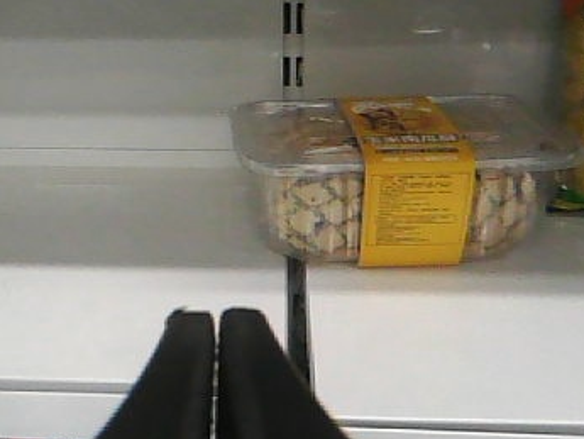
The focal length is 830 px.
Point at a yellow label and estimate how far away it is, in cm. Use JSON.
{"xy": [415, 155], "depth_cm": 55.8}
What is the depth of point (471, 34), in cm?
73.3
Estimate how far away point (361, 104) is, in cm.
65.9
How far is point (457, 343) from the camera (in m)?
0.51
